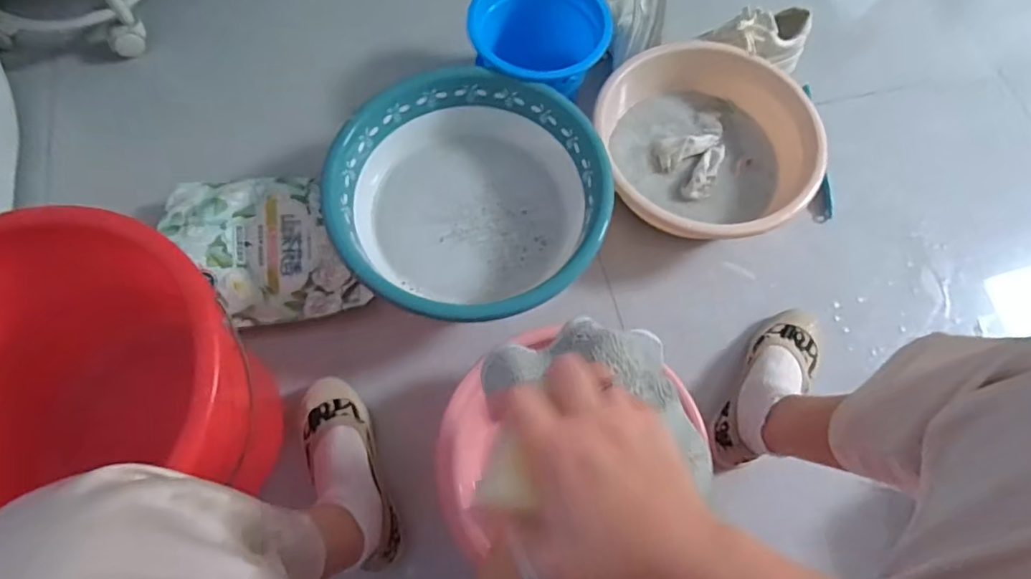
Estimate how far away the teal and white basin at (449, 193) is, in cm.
78.5
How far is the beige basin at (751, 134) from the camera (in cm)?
85.2
